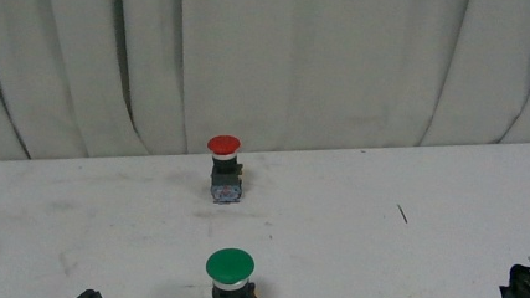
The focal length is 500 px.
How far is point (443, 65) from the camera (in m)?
0.637
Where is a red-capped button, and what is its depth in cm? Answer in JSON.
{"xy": [221, 144], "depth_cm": 57.1}
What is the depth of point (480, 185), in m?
0.621
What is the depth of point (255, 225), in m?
0.564
